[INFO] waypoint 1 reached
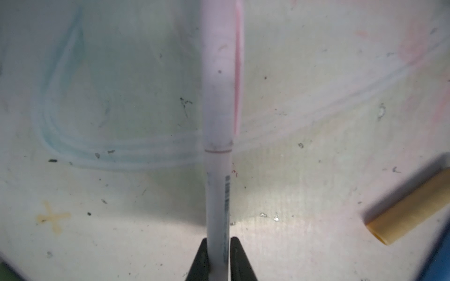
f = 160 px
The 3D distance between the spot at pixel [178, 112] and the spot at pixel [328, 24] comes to 9.0 centimetres.
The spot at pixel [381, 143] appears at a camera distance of 9.4 centimetres.
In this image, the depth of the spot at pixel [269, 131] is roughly 9.3 centimetres.
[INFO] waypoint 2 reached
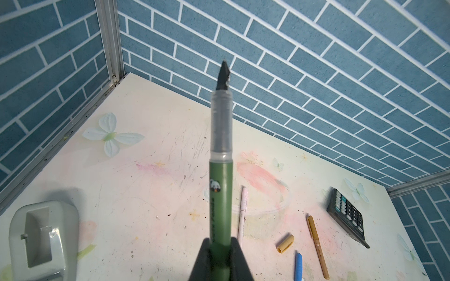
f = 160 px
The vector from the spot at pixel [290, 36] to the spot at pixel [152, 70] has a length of 39.5 centimetres.
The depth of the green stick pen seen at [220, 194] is 7.5 centimetres.
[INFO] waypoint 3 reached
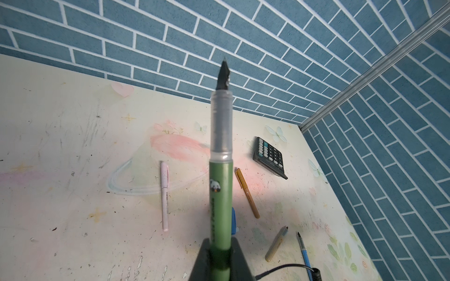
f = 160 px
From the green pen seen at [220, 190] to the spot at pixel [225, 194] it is 0.3 centimetres.
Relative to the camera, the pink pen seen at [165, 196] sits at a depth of 33.4 centimetres.
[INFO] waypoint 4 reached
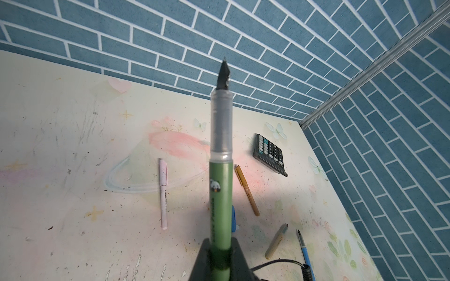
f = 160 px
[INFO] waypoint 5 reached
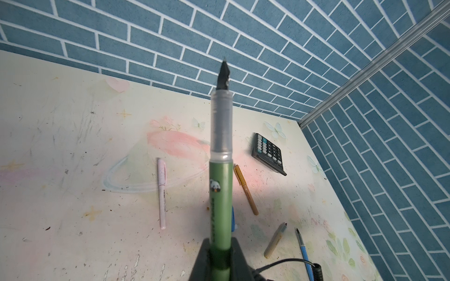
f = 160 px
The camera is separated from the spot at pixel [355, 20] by 45.8 centimetres.
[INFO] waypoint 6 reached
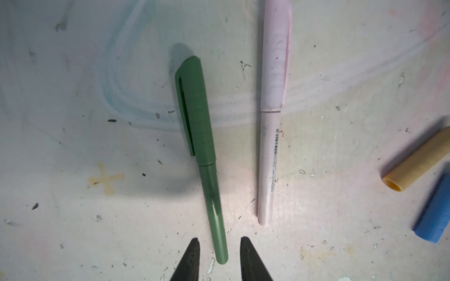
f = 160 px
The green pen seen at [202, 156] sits 10.2 centimetres from the camera.
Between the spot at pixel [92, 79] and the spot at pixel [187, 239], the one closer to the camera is the spot at pixel [92, 79].
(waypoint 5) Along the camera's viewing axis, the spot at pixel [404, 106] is 55.6 centimetres out.
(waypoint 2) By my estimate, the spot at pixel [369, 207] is 59.6 centimetres from the camera.
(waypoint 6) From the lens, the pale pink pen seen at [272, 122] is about 10.1 centimetres away.
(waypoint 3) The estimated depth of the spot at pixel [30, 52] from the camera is 34.3 centimetres.
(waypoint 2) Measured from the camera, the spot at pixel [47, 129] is 33.8 centimetres away.
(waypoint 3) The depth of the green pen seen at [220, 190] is 7.5 centimetres.
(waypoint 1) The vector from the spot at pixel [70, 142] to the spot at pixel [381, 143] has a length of 18.9 centimetres.
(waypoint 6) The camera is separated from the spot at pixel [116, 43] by 9.1 centimetres.
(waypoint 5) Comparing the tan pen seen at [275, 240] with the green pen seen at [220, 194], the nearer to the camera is the green pen.
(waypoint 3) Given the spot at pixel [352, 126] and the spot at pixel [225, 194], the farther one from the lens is the spot at pixel [352, 126].
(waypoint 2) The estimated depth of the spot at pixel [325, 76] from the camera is 41.6 centimetres.
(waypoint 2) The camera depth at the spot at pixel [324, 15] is 32.9 centimetres.
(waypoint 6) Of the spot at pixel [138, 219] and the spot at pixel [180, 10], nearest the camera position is the spot at pixel [180, 10].
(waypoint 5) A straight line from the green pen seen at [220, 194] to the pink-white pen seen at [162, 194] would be 28.4 centimetres long.
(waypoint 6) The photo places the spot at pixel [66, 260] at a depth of 12.3 centimetres.
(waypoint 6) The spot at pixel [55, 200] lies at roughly 11.1 centimetres from the camera.
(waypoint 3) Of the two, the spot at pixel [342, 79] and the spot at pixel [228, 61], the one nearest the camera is the spot at pixel [228, 61].
